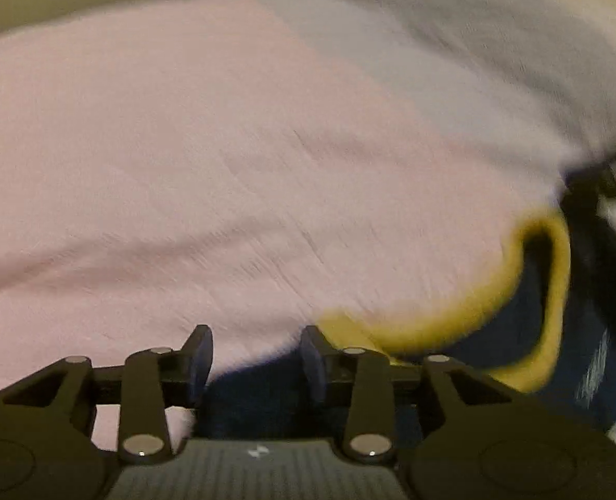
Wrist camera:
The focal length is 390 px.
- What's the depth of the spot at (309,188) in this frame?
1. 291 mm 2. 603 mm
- 1
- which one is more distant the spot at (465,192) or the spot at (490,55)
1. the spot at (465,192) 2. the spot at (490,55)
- 2
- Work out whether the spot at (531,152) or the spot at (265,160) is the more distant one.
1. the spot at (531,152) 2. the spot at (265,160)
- 1
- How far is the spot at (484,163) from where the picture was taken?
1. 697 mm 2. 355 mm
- 2
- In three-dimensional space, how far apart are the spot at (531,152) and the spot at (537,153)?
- 12 mm
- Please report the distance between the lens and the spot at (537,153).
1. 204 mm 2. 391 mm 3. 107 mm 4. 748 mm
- 2
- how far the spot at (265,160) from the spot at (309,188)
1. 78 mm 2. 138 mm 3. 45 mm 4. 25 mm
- 3
